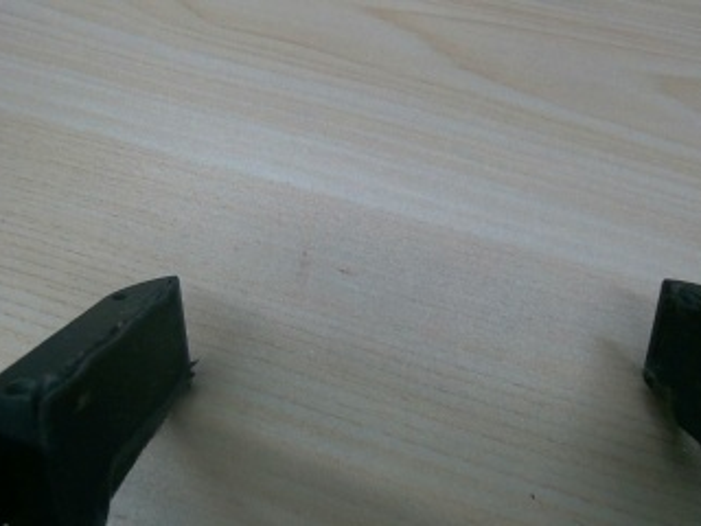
1. Work out which of the spot at (69,33) and the spot at (511,413) is closer to the camera. Use a full sentence.
Measured from the camera, the closer of the spot at (69,33) and the spot at (511,413) is the spot at (511,413).
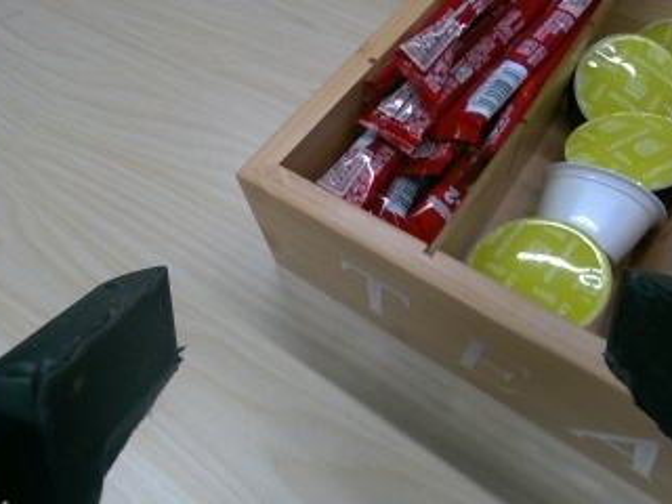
2. Work out which of the spot at (586,389) and the spot at (148,259) is closer to the camera. Use a full sentence.
Measured from the camera, the closer of the spot at (586,389) and the spot at (148,259) is the spot at (586,389).
